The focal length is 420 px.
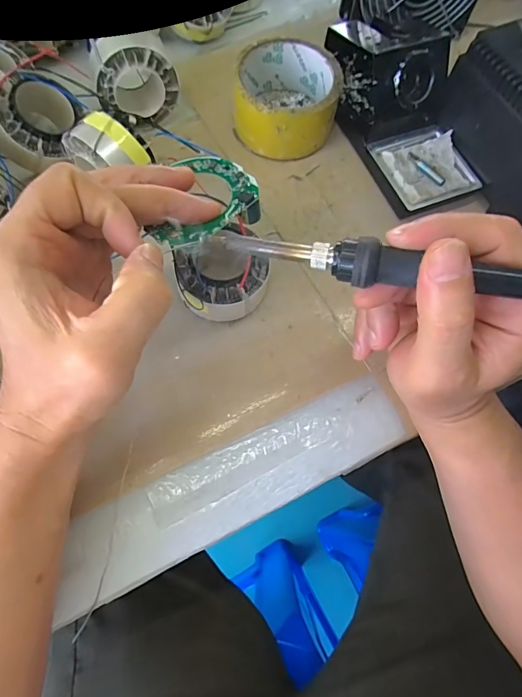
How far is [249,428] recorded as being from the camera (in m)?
0.28

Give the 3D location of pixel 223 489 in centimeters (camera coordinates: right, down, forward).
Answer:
(-2.4, 9.0, 26.9)

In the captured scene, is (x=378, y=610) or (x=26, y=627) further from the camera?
(x=378, y=610)

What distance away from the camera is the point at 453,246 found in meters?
0.16

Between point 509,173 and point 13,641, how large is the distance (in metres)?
0.42

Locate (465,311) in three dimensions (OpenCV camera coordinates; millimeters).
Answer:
(82, -15, 170)

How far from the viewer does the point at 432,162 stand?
1.137ft

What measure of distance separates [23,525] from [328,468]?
173 mm

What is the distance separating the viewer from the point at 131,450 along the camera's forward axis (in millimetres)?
271

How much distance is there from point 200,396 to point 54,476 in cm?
10.9

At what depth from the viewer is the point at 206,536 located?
26.0 centimetres

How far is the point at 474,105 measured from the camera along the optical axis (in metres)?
0.32

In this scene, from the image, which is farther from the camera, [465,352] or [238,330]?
[238,330]

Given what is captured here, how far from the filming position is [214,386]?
29.3cm

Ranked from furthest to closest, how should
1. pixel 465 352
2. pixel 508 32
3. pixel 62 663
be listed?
pixel 62 663, pixel 508 32, pixel 465 352

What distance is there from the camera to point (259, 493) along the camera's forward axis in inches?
10.58

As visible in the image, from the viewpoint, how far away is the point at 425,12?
0.39m

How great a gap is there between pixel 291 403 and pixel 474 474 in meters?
0.12

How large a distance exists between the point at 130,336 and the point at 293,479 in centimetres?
15.7

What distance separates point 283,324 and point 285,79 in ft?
0.76

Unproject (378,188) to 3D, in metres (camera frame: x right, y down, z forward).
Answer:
(0.097, -0.132, 0.350)

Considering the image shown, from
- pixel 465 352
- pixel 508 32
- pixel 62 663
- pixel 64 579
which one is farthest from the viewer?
pixel 62 663

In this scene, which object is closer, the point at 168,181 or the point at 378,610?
the point at 168,181
